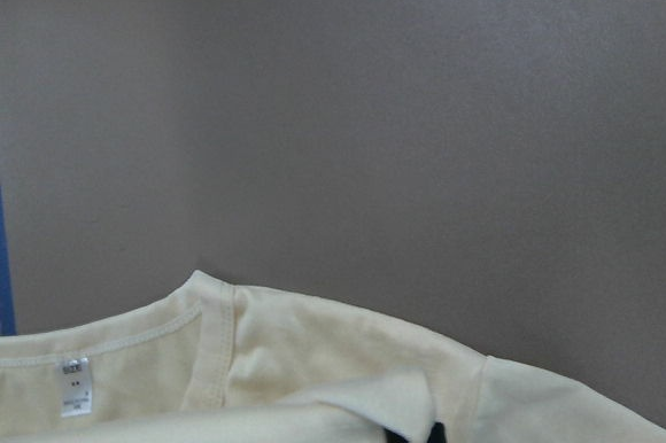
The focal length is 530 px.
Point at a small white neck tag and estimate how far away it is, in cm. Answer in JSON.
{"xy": [72, 373], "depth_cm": 26.1}
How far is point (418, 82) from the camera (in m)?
0.237
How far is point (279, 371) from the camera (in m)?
0.231
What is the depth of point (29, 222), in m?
0.280
